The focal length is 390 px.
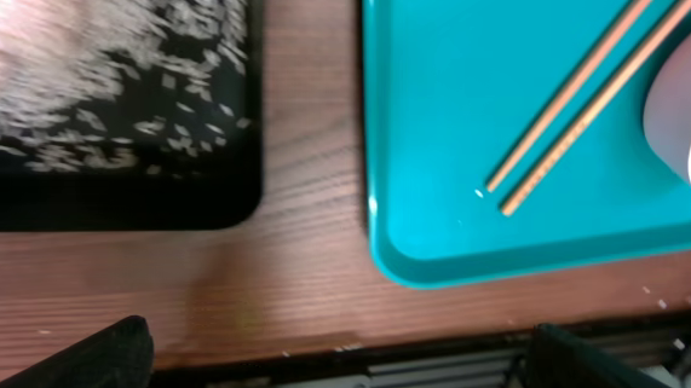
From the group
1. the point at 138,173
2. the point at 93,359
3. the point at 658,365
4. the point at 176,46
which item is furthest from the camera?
the point at 658,365

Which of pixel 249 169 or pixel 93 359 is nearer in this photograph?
pixel 93 359

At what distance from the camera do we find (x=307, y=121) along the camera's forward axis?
21.6 centimetres

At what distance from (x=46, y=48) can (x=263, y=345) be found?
0.23m

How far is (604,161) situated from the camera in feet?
0.86

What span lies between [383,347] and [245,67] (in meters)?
0.25

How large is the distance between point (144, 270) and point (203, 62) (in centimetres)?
14.0

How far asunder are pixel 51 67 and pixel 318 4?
12.6cm

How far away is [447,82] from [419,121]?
25mm

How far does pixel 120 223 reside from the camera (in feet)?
0.62

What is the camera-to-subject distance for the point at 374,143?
0.695ft

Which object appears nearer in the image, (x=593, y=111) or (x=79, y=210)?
(x=79, y=210)

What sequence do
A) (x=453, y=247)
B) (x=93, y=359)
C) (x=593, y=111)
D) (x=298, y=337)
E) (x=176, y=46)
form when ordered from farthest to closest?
(x=298, y=337), (x=453, y=247), (x=593, y=111), (x=176, y=46), (x=93, y=359)

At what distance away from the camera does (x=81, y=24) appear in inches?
6.74

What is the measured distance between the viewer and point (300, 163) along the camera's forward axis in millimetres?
229

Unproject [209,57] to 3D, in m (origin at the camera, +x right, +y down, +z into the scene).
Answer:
(-0.065, -0.066, 0.188)

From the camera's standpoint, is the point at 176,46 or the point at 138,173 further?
the point at 138,173

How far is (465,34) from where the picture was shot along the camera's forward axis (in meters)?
0.20

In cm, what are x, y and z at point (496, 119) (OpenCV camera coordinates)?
(8.9, -4.4, 23.1)

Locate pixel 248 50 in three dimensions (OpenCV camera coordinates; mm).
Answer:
(-47, -69, 190)

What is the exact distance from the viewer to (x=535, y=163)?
0.25 meters

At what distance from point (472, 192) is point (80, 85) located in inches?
8.93

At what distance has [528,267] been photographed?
28.5cm
